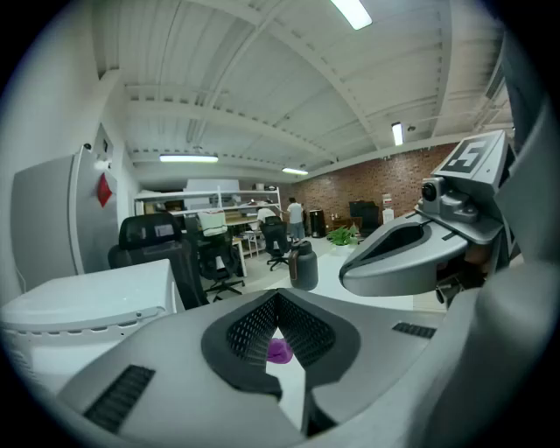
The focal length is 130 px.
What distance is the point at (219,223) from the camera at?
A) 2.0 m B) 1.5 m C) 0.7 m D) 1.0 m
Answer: B)
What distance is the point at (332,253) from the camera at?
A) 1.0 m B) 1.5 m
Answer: A)
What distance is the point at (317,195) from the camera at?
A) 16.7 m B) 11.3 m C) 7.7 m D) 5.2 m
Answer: D)
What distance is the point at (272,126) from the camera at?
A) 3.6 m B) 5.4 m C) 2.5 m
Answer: C)
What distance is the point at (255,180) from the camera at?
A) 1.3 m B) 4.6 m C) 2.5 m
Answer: B)
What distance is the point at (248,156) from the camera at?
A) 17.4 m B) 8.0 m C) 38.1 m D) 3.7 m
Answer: D)
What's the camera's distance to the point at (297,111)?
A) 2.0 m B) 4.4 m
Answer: A)
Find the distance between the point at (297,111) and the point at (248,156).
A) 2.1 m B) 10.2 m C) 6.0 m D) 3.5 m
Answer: A)
